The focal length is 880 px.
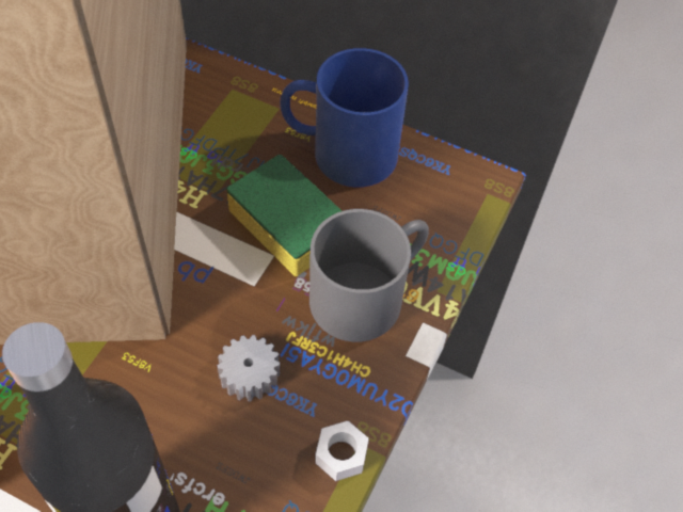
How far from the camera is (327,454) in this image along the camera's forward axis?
703 millimetres

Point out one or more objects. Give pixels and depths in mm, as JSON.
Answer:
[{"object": "nut", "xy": [342, 435], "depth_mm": 721}, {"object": "bottle", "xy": [82, 432], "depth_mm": 487}, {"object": "mug", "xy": [351, 134], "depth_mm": 813}]

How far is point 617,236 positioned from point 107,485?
1638 mm

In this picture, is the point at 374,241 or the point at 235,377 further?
the point at 374,241

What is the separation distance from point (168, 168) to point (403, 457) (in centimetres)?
101.4

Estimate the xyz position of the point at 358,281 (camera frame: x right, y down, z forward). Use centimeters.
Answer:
(1.5, 2.3, 81.3)

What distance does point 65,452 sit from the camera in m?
0.49

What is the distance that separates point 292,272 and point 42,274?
0.23 m

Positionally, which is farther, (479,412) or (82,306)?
(479,412)

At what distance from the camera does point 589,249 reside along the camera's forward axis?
6.350 feet

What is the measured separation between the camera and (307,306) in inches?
31.52

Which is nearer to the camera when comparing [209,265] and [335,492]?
[335,492]

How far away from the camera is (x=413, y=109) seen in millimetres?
1231

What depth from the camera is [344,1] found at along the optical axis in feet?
3.73

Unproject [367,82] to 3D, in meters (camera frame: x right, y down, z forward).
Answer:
(0.026, -0.171, 0.868)

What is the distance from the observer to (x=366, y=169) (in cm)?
85.4

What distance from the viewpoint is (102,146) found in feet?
1.83

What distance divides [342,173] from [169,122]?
0.17 metres
